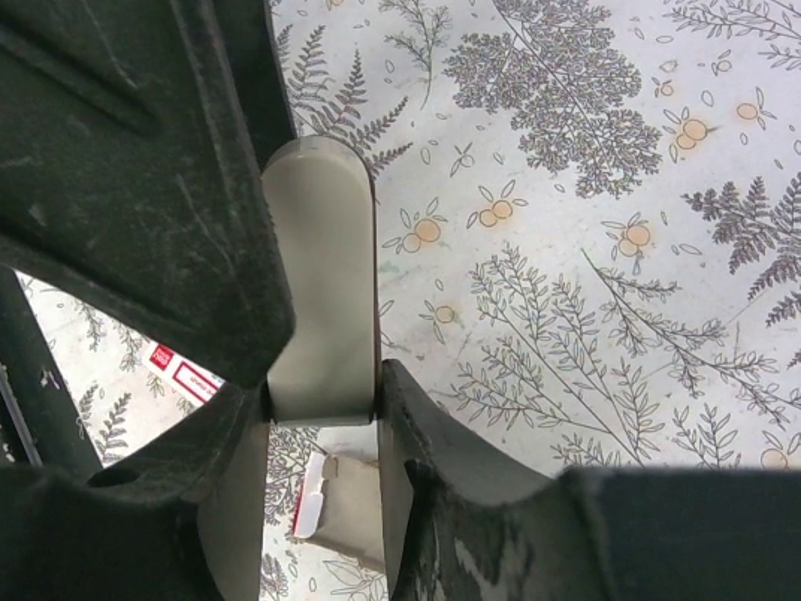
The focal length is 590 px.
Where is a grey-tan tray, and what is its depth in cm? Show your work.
Location: (360, 509)
Edge pixels: (337, 550), (357, 460)
Size in pixels = sqrt((357 - 337)^2 + (550 - 460)^2) = 92 px
Actual size: about 3.9 cm
Distance from the camera = focal length * actual size / size in pixels = 590 * 3.9 / 92 = 25.0 cm
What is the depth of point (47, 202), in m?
0.072
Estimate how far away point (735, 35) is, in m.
0.280
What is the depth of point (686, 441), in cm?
23.4
